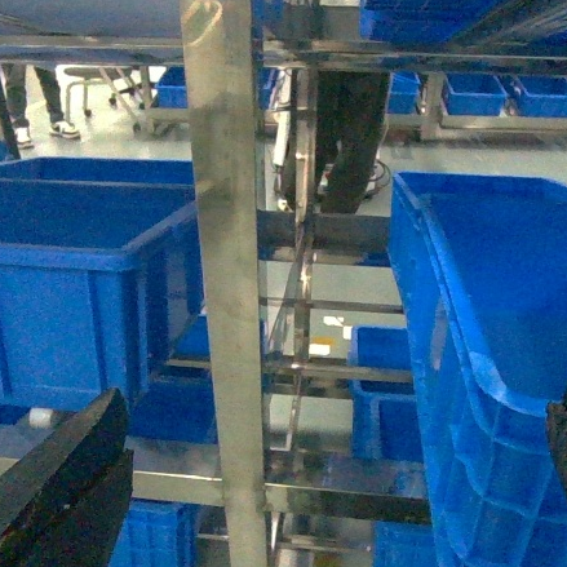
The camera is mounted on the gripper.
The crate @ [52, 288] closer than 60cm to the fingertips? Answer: Yep
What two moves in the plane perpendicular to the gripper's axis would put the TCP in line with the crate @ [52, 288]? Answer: Left: 22.4cm, down: 17.5cm
